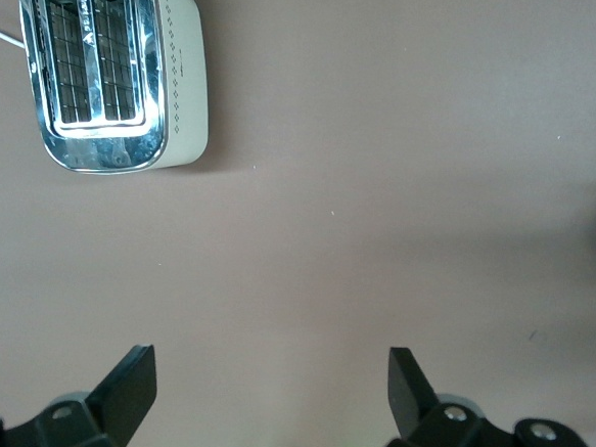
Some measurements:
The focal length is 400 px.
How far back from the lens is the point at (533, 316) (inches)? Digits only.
24.4
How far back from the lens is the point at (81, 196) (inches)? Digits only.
25.3
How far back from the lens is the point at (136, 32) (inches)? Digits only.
16.4
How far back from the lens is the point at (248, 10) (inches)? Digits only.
22.4
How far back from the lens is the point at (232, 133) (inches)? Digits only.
23.8
